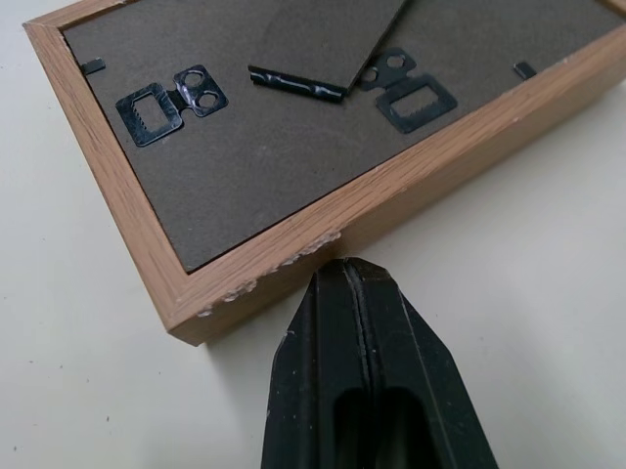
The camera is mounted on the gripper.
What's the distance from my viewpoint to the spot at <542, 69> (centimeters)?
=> 10.6 centimeters
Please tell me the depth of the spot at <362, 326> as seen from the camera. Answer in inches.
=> 2.6 inches
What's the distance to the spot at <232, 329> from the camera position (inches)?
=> 3.9 inches
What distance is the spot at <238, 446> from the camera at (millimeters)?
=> 92 millimeters
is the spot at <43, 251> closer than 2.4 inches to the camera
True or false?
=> false
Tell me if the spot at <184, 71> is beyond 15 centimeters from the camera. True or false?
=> false
